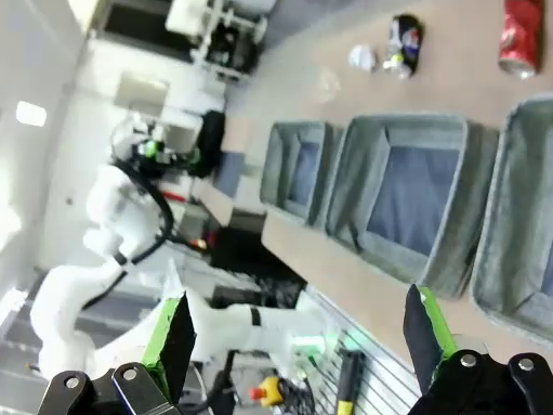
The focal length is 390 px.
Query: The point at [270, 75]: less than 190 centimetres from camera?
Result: no
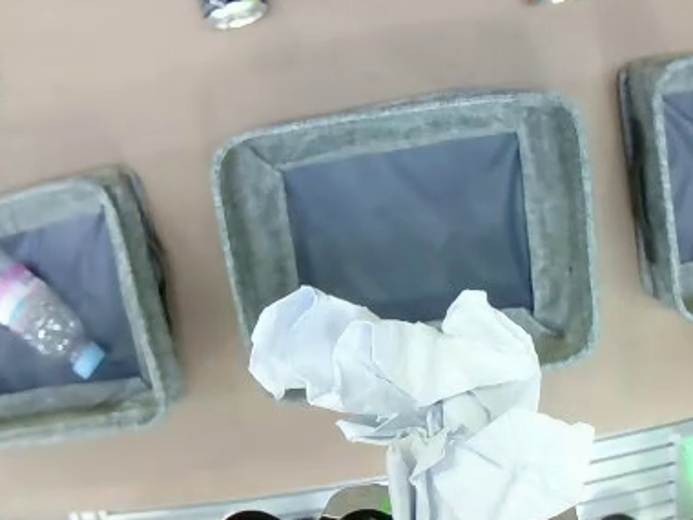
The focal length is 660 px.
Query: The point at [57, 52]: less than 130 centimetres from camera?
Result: yes
